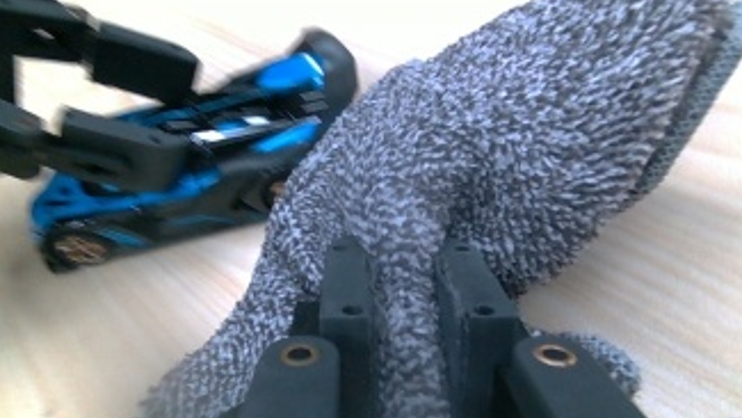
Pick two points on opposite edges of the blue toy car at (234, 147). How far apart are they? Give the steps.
True size ≈ 13.4 cm
Endpoints: (36, 236), (353, 95)
Size in pixels = √((353 - 36)² + (236 - 95)²) = 347 px
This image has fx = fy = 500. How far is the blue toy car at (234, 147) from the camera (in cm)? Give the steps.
Depth = focal length × true size / size in pixels = 500 × 13.4 / 347 = 19.3 cm
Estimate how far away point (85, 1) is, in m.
0.37
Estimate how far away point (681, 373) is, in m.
0.13
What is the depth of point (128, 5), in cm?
34.3
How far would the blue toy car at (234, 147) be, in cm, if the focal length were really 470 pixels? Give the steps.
Depth = focal length × true size / size in pixels = 470 × 13.4 / 347 = 18.1 cm
